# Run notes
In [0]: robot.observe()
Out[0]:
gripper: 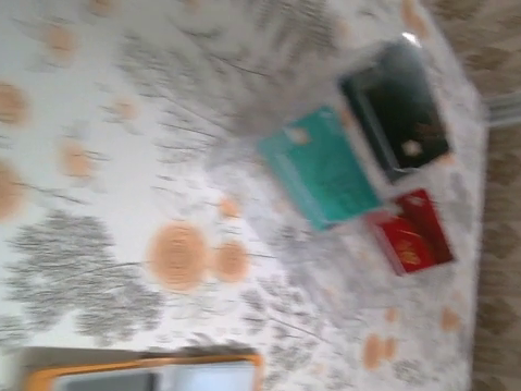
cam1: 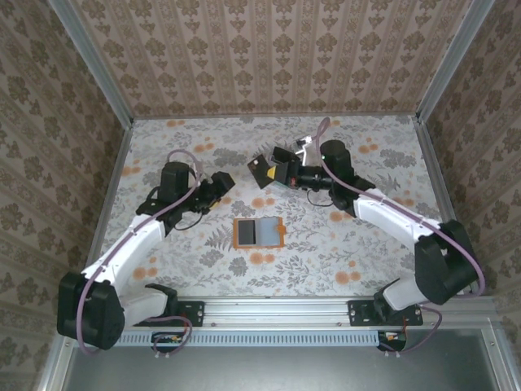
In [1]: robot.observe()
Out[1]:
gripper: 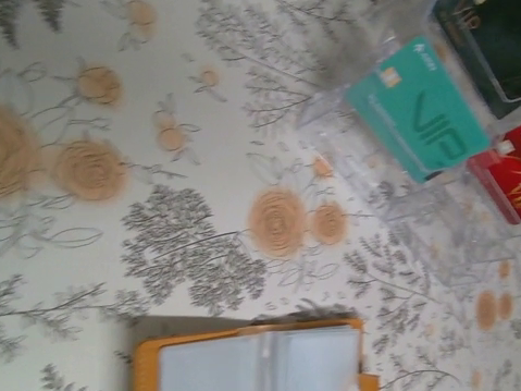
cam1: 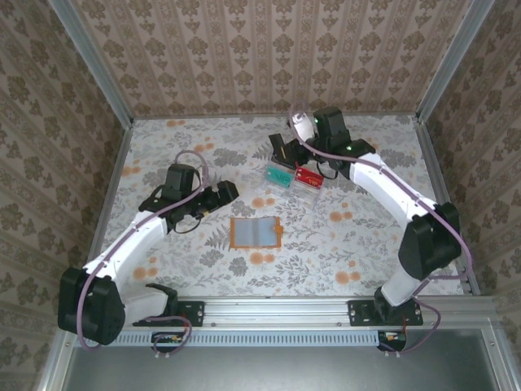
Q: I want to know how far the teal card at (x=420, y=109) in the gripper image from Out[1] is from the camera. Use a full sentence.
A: From where the picture was taken, the teal card at (x=420, y=109) in the gripper image from Out[1] is about 10.2 inches away.
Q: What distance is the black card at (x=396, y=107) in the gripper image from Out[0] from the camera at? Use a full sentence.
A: The z-distance from the camera to the black card at (x=396, y=107) in the gripper image from Out[0] is 11.2 inches.
